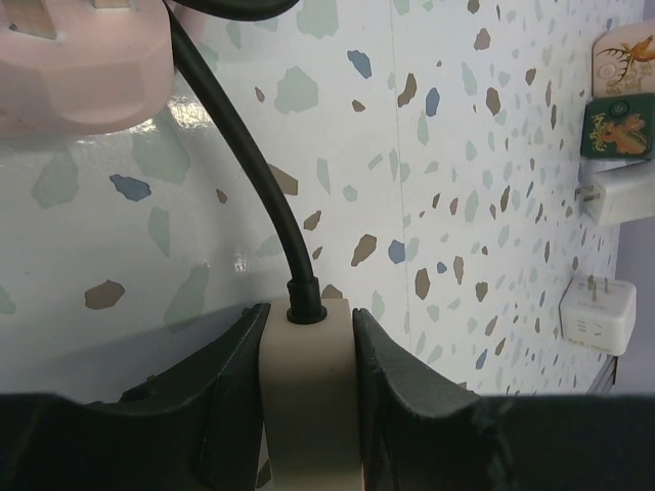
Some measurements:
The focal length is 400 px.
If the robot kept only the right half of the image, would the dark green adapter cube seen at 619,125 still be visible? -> yes
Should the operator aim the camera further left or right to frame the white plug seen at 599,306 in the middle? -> right
